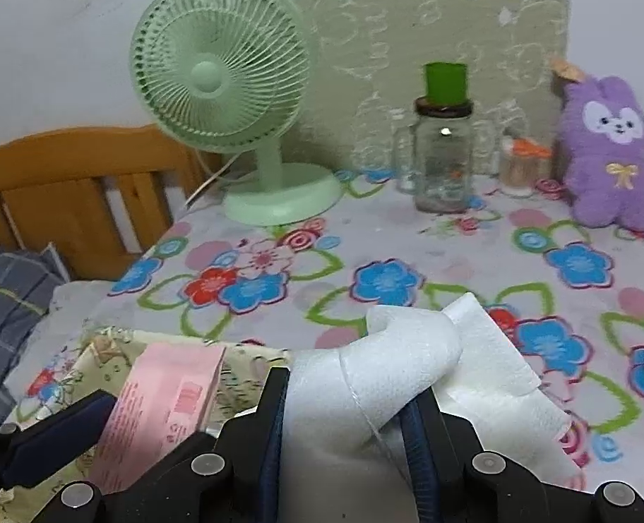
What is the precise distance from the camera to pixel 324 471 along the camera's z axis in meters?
0.097

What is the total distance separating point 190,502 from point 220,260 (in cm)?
45.8

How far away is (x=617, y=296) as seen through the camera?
0.371m

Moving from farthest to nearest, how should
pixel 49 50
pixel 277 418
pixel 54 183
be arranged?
pixel 54 183 > pixel 49 50 > pixel 277 418

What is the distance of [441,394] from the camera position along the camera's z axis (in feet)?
0.385

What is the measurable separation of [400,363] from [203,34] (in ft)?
1.382

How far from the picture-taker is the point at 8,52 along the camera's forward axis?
70.5 centimetres

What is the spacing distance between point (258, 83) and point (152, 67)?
0.133m

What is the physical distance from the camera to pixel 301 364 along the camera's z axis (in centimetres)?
11.4

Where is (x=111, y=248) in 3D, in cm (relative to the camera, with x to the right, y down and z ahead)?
(-47.8, -3.2, 90.4)

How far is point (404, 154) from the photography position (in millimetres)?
661

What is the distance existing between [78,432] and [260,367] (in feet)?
0.404

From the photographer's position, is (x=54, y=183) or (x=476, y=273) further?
(x=54, y=183)

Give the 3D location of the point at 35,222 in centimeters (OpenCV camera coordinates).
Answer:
(-72.7, -10.2, 92.7)

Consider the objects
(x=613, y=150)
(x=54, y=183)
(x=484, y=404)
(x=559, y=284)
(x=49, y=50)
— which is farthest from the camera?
(x=54, y=183)

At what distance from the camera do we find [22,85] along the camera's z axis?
744 mm

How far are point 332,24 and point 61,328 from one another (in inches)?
23.62

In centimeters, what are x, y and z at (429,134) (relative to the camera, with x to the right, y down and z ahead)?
(12.7, -15.2, 49.3)

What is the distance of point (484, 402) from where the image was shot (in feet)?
0.395

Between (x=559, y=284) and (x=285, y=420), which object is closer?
(x=285, y=420)

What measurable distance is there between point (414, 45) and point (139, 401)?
586 mm

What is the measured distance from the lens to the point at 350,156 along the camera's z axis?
0.687 metres

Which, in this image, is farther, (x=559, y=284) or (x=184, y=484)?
(x=559, y=284)
